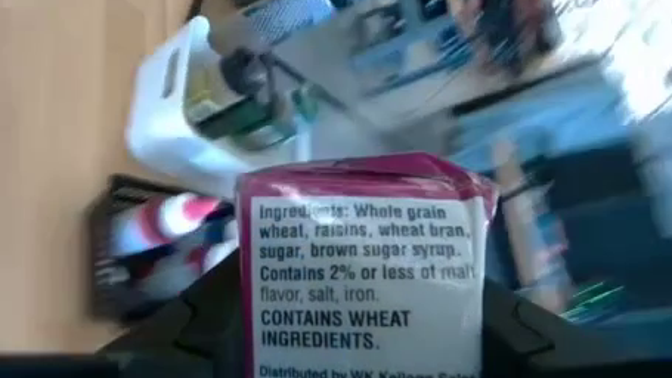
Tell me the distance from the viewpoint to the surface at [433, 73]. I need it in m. About 3.863 m.
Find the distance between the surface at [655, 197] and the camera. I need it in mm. About 3191 mm.
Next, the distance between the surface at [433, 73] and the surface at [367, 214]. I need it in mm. About 3973 mm.
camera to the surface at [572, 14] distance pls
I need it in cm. About 350.2 cm.
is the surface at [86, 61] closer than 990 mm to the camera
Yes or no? Yes.
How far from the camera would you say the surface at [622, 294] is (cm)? About 310.5 cm.
